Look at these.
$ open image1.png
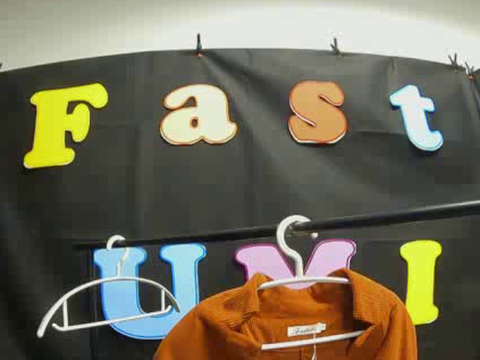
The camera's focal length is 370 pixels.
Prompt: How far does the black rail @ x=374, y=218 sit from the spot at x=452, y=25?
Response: 1.771 m

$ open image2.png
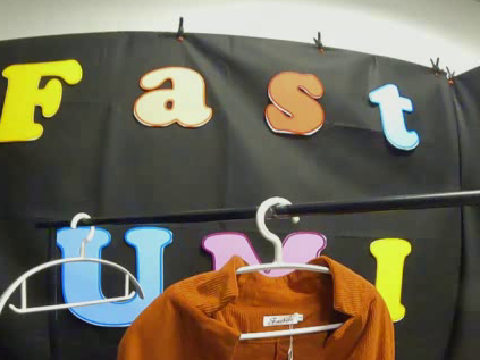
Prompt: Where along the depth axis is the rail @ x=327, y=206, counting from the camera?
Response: 0.451 m

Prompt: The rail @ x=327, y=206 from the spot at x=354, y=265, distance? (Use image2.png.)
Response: 0.679 m

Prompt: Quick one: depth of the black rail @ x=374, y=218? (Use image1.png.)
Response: 0.440 m

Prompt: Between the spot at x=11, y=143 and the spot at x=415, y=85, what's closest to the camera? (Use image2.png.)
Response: The spot at x=11, y=143

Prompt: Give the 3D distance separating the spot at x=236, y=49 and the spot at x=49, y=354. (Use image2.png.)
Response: 1.289 m

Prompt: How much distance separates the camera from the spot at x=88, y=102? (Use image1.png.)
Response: 1.155 m

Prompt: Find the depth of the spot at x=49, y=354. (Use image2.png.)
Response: 0.815 m

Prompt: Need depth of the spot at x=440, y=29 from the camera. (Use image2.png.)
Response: 1.562 m

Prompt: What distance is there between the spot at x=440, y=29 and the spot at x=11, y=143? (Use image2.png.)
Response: 2.049 m

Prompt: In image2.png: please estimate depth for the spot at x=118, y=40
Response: 1.158 m

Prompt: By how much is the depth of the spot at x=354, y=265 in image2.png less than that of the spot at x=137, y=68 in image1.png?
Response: 0.188 m

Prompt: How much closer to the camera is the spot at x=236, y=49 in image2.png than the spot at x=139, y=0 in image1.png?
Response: 0.298 m

